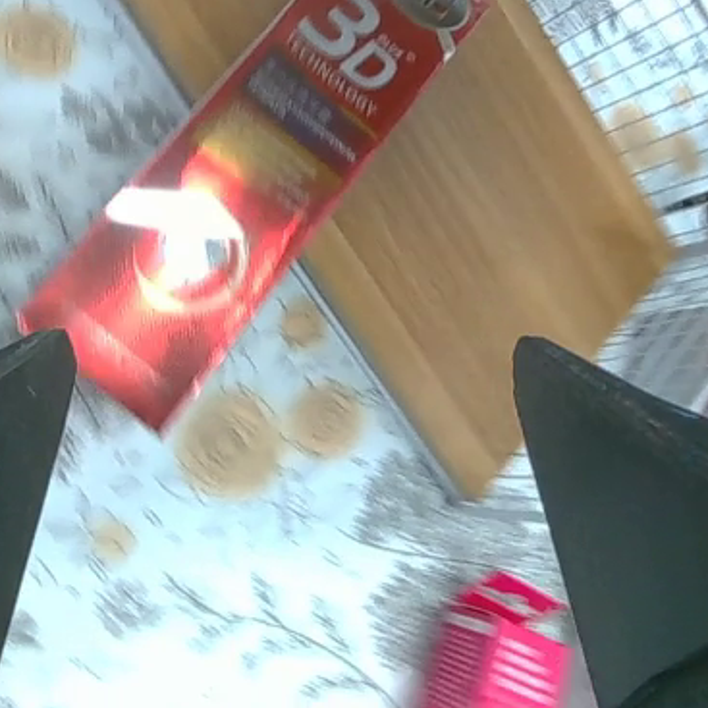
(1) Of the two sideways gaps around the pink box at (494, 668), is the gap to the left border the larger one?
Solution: yes
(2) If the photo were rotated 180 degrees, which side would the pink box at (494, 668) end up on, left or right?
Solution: left
